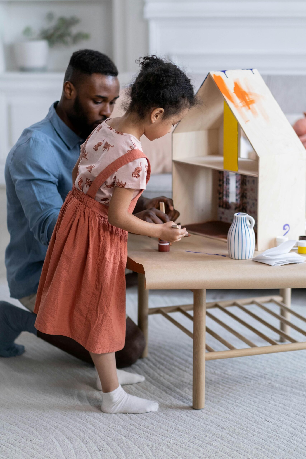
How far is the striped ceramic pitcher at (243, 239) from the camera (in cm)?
422.8
